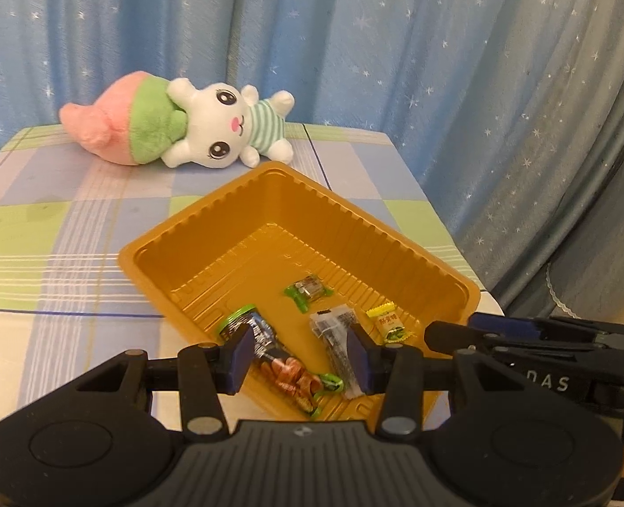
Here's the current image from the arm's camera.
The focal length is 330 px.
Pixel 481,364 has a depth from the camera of 3.3 inches.
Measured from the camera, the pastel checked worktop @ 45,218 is 13.0 inches away.
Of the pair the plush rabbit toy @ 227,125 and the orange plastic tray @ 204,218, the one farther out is the plush rabbit toy.
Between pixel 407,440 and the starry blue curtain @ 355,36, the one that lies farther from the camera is the starry blue curtain @ 355,36.
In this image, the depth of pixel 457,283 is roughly 11.8 inches.
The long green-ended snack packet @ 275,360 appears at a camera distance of 10.1 inches.
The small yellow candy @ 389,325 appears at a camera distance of 12.3 inches.
